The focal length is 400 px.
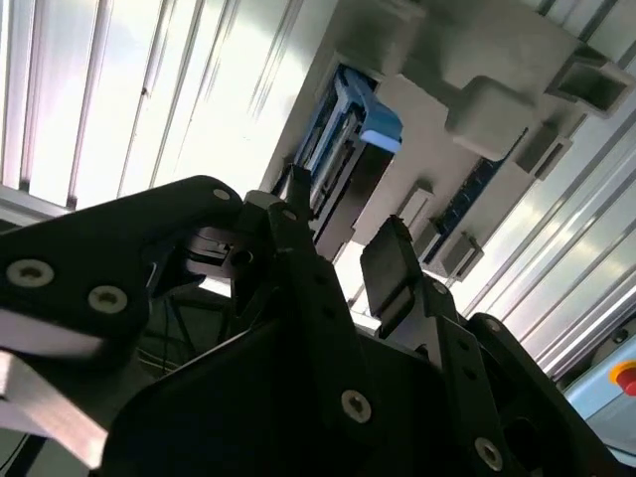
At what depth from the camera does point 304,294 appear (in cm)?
8.2

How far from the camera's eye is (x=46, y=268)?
0.06m

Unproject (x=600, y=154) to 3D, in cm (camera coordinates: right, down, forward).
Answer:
(24.3, -7.0, 33.3)

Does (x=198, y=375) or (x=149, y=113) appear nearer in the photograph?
(x=198, y=375)

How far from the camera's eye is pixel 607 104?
269 millimetres

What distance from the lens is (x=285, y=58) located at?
292 millimetres

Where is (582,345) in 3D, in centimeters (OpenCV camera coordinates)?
(30.7, 12.5, 44.9)

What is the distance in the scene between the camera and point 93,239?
0.07m

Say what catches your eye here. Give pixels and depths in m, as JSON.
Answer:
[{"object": "disk", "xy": [344, 138], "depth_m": 0.171}]

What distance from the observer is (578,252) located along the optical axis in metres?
0.38

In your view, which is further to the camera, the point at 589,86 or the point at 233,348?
the point at 589,86

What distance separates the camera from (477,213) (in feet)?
1.16

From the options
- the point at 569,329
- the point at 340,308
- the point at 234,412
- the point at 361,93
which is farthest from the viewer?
the point at 569,329

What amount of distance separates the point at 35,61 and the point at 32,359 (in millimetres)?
321

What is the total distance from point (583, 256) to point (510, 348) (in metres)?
0.35

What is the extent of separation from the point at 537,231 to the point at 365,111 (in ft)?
0.93

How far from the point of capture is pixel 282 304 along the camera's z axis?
8.7 centimetres

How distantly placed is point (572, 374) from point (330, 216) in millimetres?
443
